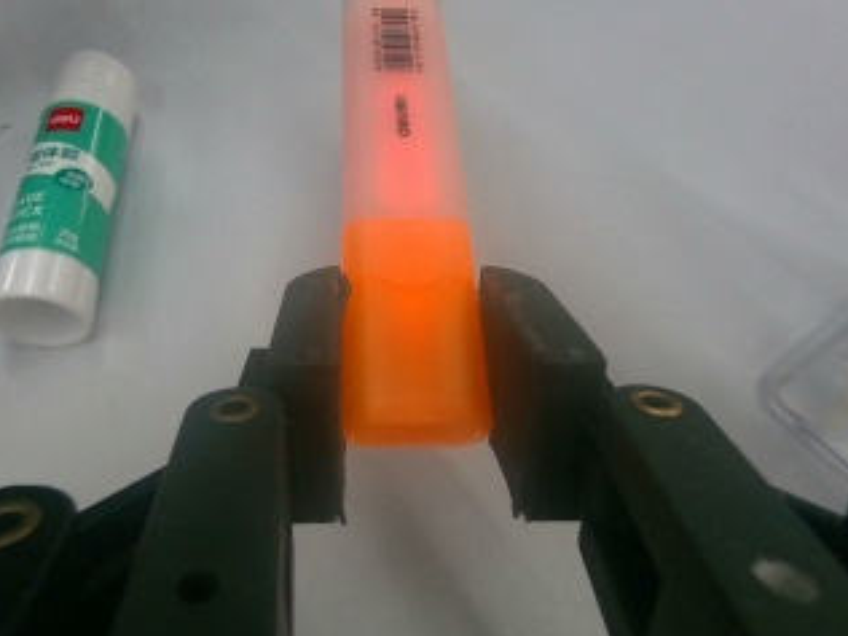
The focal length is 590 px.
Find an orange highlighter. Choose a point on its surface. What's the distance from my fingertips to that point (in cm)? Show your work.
Where the fingertips would meet: pixel (415, 355), depth ≈ 11.2 cm
Orange highlighter: pixel (414, 385), depth ≈ 8.5 cm
Ahead = object depth − fingertip depth = 8.5 − 11.2 = -2.7 cm
Right of the fingertips ≈ -0.2 cm
Down from the fingertips ≈ 0.3 cm
Distance = √(ahead² + right² + down²) = √((-2.7)² + (-0.2)² + 0.3²) = 2.7 cm
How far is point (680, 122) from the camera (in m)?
0.195
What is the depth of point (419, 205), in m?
0.096
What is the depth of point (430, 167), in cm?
10.0
